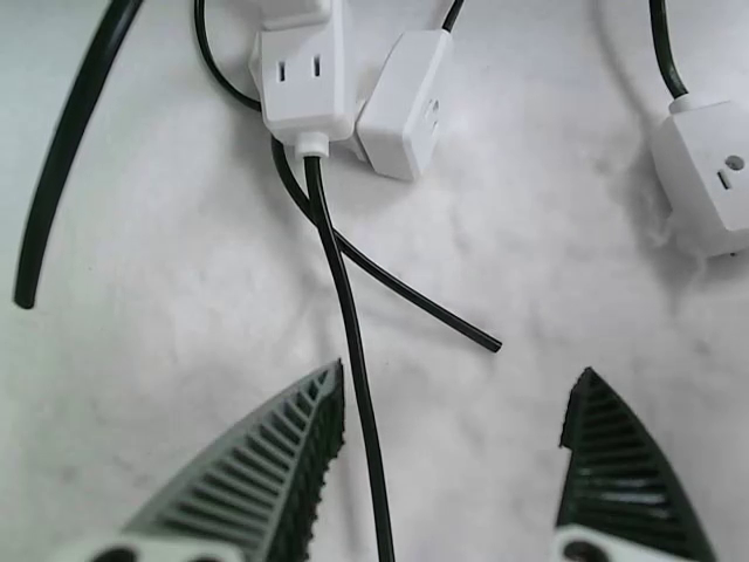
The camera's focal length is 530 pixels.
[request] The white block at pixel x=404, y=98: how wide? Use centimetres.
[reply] Close to 2.4 cm.
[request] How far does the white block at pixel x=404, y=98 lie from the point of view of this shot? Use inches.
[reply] 6.6 in or so.
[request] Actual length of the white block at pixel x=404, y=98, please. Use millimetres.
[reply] 49 mm.
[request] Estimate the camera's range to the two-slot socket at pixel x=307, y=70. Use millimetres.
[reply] 165 mm or so.
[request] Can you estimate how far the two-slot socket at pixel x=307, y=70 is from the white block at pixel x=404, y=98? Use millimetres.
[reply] It comes to 32 mm.
